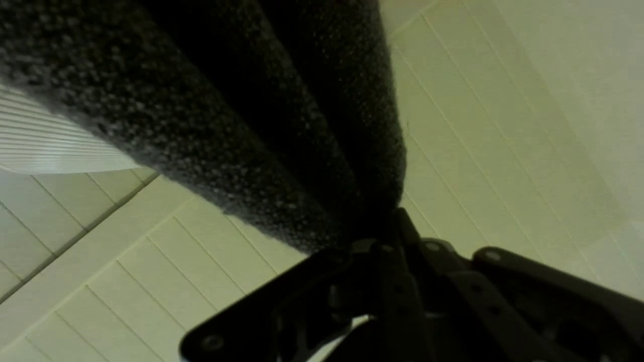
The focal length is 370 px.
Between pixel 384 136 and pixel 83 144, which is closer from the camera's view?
pixel 384 136

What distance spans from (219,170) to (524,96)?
0.825 meters

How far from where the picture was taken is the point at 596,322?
0.313ft

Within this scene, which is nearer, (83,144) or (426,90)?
(83,144)

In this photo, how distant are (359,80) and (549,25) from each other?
71.5 centimetres

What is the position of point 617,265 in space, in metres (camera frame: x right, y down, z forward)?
(0.691, 0.195, 0.872)

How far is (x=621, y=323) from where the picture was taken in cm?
9.0

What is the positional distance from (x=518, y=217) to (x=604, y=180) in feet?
0.696

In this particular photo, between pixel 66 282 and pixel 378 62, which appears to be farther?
pixel 66 282

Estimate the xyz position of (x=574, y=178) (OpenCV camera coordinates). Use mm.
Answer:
(557, -10, 822)

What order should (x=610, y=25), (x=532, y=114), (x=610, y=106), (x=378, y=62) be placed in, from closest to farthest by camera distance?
1. (x=378, y=62)
2. (x=610, y=25)
3. (x=610, y=106)
4. (x=532, y=114)

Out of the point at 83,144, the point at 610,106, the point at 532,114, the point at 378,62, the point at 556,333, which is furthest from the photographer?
the point at 532,114

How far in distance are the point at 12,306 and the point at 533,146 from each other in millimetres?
1134

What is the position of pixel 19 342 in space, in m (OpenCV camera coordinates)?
(-0.627, 0.329, 0.762)

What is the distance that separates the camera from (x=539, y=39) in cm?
70.8

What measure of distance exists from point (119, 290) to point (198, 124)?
2.631 feet

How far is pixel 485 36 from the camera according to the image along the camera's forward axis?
29.58 inches

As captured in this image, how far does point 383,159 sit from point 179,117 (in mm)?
77

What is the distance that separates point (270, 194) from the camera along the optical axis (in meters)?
0.125

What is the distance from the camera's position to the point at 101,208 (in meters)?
0.738

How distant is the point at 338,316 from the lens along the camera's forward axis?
12.3cm

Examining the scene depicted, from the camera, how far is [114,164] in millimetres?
526

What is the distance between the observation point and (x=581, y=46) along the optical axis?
64.9 cm
